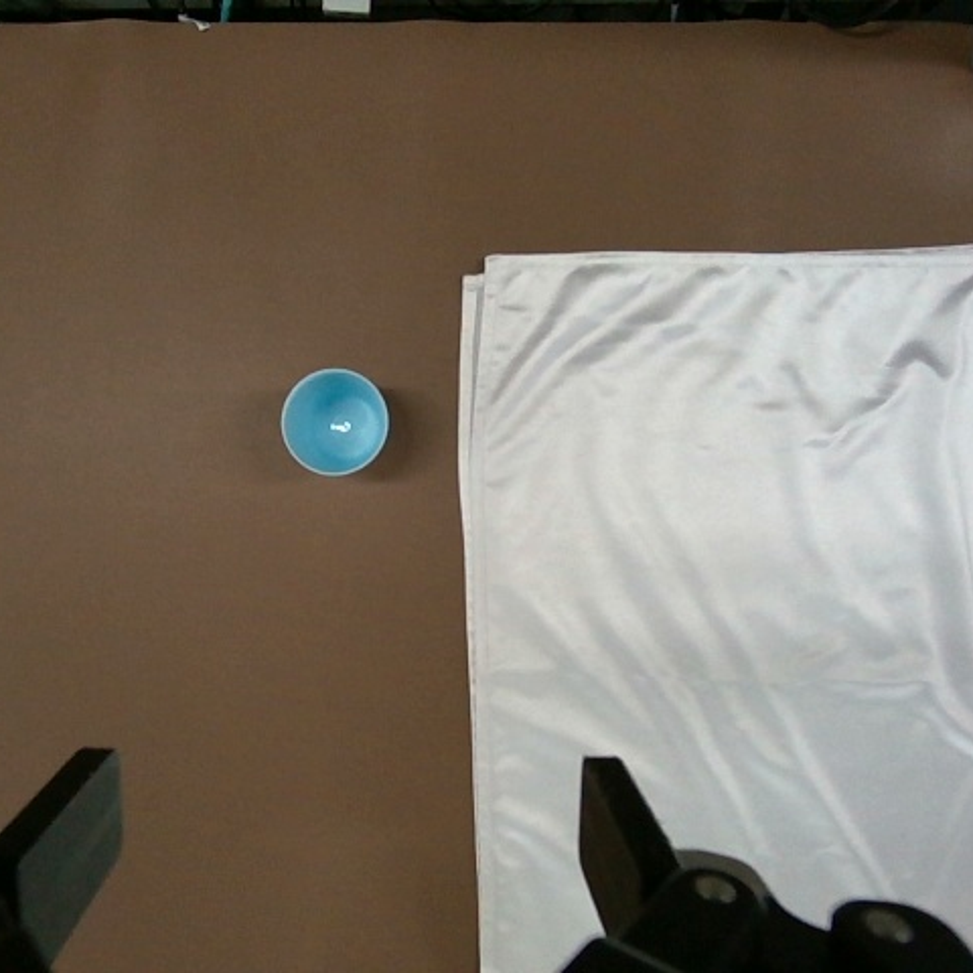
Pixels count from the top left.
> what's the camera-frame offset from the cloth at pixel x=753, y=471 to the blue cup at pixel x=335, y=410 (left/right, up/down, forward/back)? Measure in cm. Positive means right and down and forward.
(-33.5, -4.6, -2.5)
> Does the width of the blue cup exceed 4.1 centimeters?
yes
